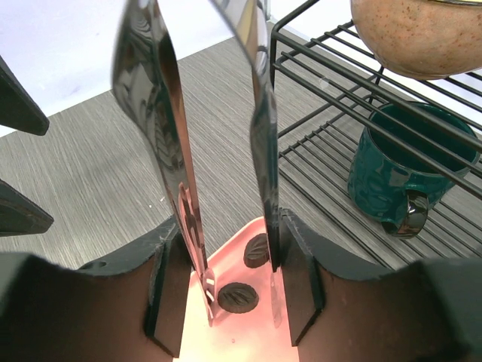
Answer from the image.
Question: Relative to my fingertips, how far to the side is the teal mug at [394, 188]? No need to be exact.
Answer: right: 13 centimetres

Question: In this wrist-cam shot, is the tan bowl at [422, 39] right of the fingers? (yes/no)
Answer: yes

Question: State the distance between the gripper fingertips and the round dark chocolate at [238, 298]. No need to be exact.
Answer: 13 centimetres

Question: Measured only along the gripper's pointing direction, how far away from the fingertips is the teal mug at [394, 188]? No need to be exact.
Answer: 7 centimetres

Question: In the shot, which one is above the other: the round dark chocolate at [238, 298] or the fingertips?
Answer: the fingertips

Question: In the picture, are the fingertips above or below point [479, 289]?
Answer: above

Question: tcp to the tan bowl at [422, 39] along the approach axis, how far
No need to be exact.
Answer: 9 centimetres

